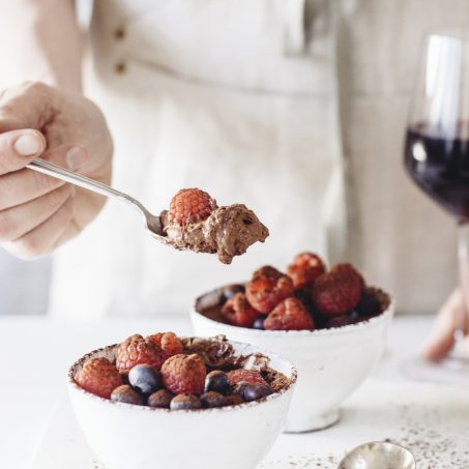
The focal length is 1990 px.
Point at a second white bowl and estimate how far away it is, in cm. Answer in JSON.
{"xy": [313, 357], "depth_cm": 110.2}
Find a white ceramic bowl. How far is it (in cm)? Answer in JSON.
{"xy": [182, 443], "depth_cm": 97.8}
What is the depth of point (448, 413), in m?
1.164
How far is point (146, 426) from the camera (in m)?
0.975
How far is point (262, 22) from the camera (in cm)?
147.9
